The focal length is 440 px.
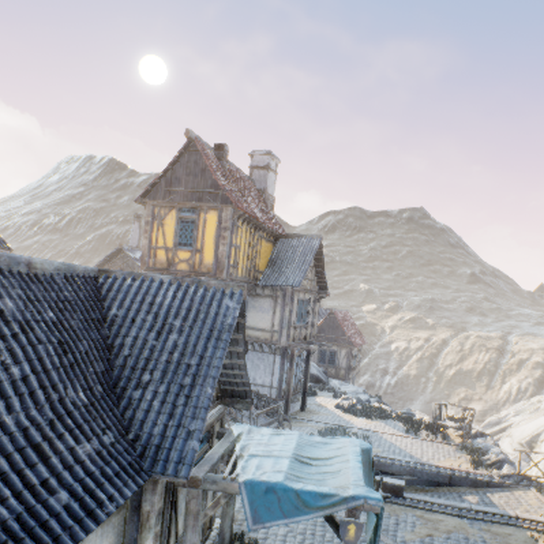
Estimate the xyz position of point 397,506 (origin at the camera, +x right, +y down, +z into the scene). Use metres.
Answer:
(4.08, 7.65, 13.13)

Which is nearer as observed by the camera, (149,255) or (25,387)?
(25,387)

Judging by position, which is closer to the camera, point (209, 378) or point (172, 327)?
point (209, 378)

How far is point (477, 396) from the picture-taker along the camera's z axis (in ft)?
183

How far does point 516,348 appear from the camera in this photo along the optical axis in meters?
65.2

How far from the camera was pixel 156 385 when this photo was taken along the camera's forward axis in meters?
7.62

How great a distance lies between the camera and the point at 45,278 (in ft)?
25.8

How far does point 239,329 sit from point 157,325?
73.9 inches

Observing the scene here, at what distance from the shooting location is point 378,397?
29292 millimetres

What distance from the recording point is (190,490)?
7430mm

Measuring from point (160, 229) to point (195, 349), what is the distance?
13046 mm

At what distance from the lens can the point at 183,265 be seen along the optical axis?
19730mm

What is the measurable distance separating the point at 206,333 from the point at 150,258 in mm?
12767

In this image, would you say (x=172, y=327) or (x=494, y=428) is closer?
(x=172, y=327)

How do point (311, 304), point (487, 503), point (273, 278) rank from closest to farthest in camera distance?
1. point (487, 503)
2. point (273, 278)
3. point (311, 304)

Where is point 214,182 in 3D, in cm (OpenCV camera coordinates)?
(-233, -376, 1975)

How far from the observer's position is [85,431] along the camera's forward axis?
6.20 m

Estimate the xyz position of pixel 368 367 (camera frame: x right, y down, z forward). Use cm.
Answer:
(1510, 1490, 6491)

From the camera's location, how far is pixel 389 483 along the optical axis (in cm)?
1373

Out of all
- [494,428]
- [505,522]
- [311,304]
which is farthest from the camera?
[494,428]

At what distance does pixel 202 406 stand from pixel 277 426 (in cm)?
1322

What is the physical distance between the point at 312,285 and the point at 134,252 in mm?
13877

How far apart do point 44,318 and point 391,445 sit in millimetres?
17154
